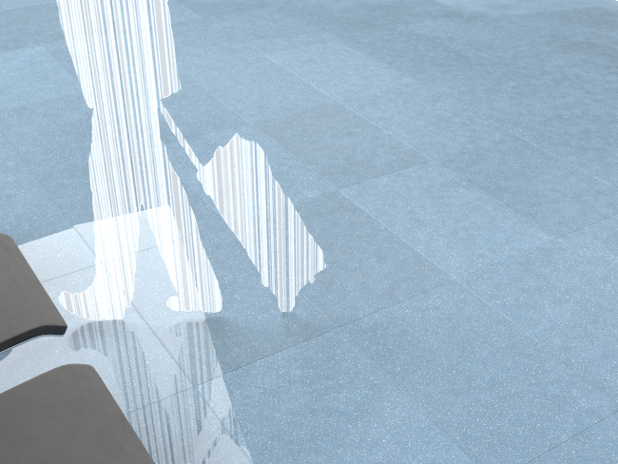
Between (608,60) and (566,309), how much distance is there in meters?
2.43

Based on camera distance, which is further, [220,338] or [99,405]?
[220,338]

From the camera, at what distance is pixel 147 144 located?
7.84 ft

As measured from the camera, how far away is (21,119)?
397cm

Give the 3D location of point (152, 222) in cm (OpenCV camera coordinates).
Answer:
(-46, -3, 253)

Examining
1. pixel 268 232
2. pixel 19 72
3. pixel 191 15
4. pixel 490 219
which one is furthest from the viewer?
pixel 191 15

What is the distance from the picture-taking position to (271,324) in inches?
106

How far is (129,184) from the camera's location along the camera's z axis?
2.45 m

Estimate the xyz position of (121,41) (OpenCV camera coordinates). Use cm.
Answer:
(-49, -50, 223)

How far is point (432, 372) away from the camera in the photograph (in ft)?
8.16

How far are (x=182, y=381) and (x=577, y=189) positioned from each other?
1.86 metres

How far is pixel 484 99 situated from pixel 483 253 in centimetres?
141

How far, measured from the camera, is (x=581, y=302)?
2.78 m

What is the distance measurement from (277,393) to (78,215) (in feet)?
4.12

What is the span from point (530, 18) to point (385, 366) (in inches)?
137

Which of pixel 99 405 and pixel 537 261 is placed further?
pixel 537 261

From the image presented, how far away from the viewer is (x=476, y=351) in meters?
2.57

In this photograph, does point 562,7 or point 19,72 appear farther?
point 562,7

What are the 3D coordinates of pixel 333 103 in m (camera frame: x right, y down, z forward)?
(0.12, -0.63, 4.15)

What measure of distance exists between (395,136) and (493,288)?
120cm

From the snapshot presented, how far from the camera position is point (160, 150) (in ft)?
7.88

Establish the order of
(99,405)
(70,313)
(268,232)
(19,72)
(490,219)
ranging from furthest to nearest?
(19,72), (490,219), (70,313), (268,232), (99,405)

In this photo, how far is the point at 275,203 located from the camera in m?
2.52
